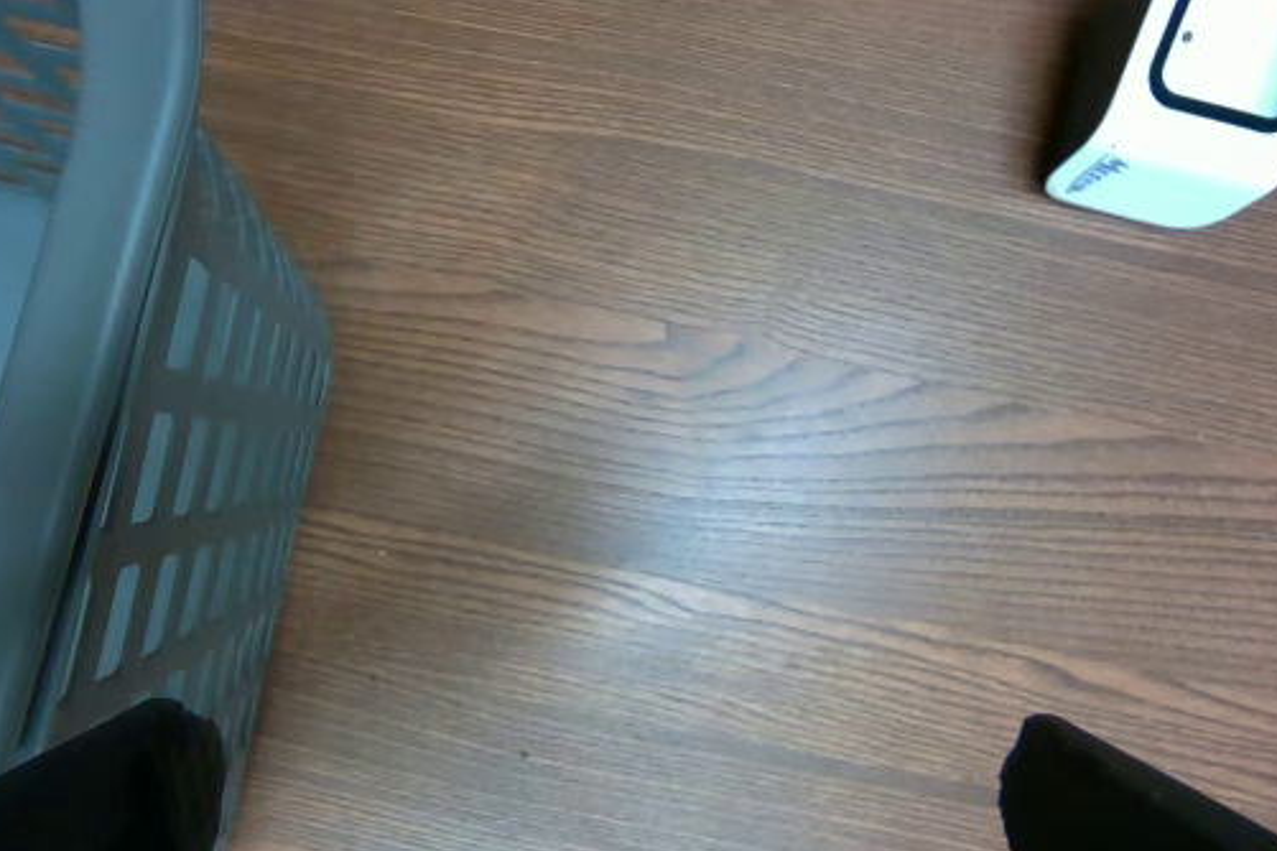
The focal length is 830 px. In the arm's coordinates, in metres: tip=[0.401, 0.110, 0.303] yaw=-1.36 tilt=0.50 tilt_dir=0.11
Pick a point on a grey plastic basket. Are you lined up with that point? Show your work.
Grey plastic basket: at (57, 363)
Spot straight below the gripper: (561, 556)
Error right in the picture ≈ -0.075 m
Error up in the picture ≈ 0.048 m
Picture right, in the arm's axes = (cos(yaw), sin(yaw)) = (cos(-1.36), sin(-1.36)) = (0.209, -0.978)
Picture up, in the arm's axes = (-sin(yaw), cos(yaw)) = (0.978, 0.209)
Move = error right × picture right + error up × picture up = -0.075 × (0.209, -0.978) + 0.048 × (0.978, 0.209) = (0.031, 0.083) m
Goal = tip + move = (0.401, 0.110) + (0.031, 0.083) = (0.432, 0.193) m
Length of the move = √(0.031² + 0.083²) = 0.089 m
Lined up (within 0.02 m)? 0.089 ≥ 0.02, so no
